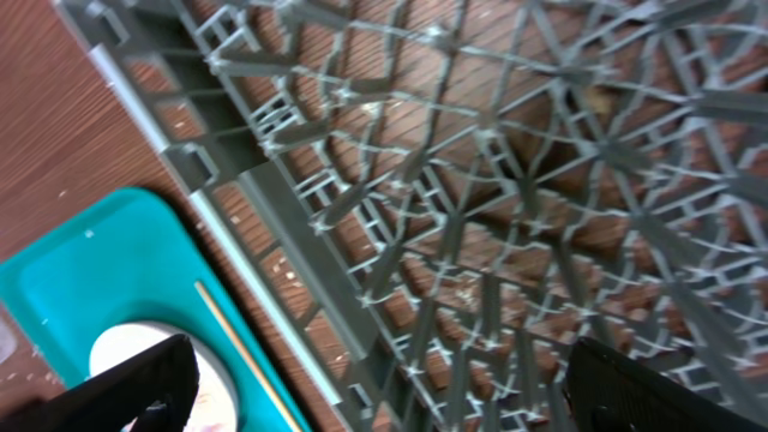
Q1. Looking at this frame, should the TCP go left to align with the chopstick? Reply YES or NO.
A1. YES

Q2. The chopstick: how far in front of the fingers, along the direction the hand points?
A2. 240 mm

